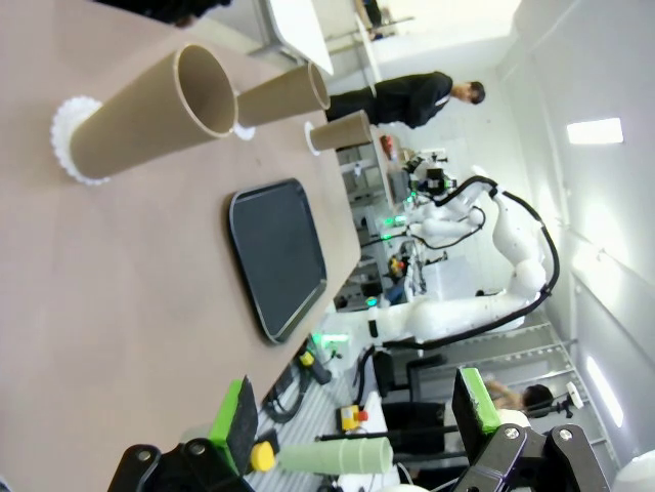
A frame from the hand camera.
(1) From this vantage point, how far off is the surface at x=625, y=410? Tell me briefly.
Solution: Depth: 264 cm.
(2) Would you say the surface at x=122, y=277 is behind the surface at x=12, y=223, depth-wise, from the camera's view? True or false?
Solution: True.
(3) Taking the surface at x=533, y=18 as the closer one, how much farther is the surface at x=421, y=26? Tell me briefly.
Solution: Around 60 cm deeper.
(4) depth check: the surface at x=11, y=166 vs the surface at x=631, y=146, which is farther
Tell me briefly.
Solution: Farther: the surface at x=631, y=146
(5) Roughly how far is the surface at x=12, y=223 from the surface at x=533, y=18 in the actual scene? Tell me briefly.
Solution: About 440 cm, straight-line.
